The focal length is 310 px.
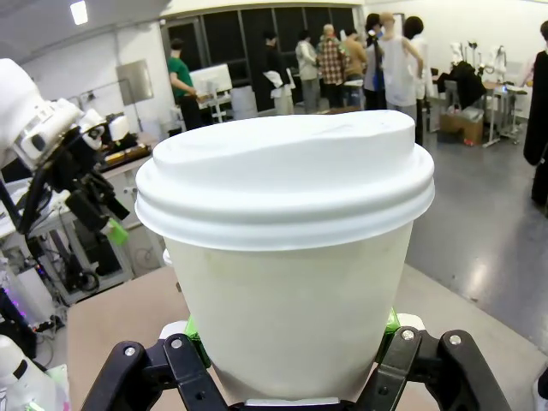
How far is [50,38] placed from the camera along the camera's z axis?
12.874 feet

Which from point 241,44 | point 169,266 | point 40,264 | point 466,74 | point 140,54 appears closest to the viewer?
point 169,266

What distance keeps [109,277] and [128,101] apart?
14.444ft

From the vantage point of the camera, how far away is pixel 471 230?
2092 millimetres

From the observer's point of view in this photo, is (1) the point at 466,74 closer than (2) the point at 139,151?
No

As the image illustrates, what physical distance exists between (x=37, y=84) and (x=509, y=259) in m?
7.107

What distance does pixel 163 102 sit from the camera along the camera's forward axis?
573.9 cm

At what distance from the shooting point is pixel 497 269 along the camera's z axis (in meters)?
1.679

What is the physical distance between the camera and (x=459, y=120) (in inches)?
147.09

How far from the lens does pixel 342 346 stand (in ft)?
0.274

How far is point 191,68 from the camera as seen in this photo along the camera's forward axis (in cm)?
566.8

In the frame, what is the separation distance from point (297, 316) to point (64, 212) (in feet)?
6.951

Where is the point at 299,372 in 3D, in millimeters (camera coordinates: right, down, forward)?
(8, 49, 86)

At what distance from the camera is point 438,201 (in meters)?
2.542

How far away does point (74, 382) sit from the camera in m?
0.519

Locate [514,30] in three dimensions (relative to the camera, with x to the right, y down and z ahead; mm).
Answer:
(3645, -2764, 3088)

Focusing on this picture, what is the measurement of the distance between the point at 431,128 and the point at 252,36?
13.449ft

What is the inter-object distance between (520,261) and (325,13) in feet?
22.761

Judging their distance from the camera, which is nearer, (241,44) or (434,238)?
(434,238)

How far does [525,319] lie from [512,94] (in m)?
3.755

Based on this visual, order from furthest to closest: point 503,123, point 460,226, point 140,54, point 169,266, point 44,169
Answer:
point 140,54 → point 503,123 → point 460,226 → point 169,266 → point 44,169

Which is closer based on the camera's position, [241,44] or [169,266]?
[169,266]

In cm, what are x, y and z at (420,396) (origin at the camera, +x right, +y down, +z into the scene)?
(24.6, 30.9, 41.9)
